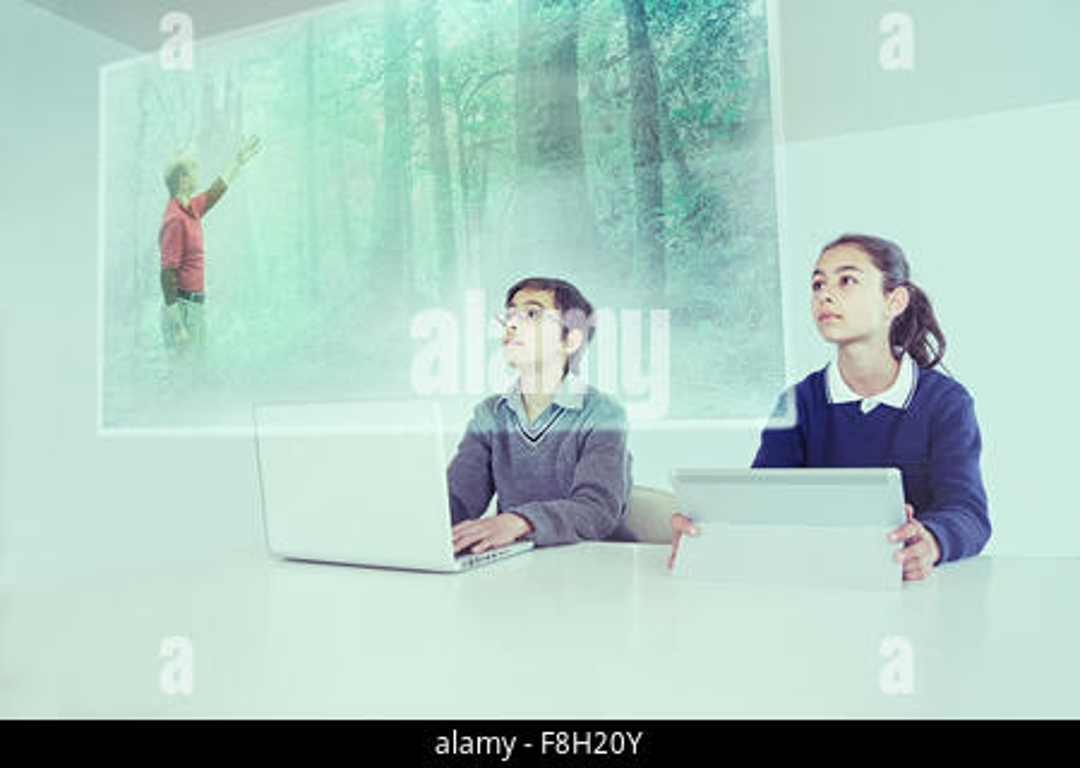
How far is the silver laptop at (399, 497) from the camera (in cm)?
117.1
